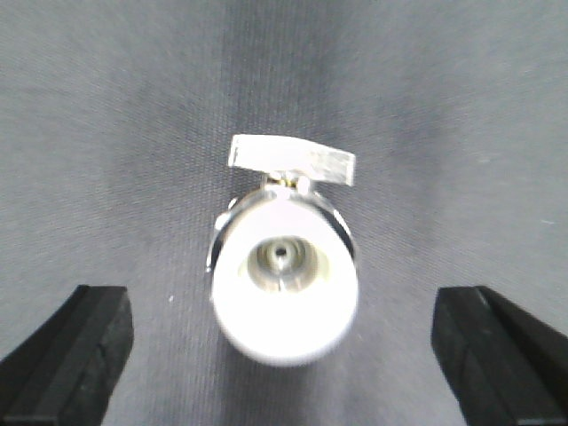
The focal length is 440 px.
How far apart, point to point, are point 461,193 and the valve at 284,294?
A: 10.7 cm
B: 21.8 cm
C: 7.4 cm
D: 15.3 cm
A
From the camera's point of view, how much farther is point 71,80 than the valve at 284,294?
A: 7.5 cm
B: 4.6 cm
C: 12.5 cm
B
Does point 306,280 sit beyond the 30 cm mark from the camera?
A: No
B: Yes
A
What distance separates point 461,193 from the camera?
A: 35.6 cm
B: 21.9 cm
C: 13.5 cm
B
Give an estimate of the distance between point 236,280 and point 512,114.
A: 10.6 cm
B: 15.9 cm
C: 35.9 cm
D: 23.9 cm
B
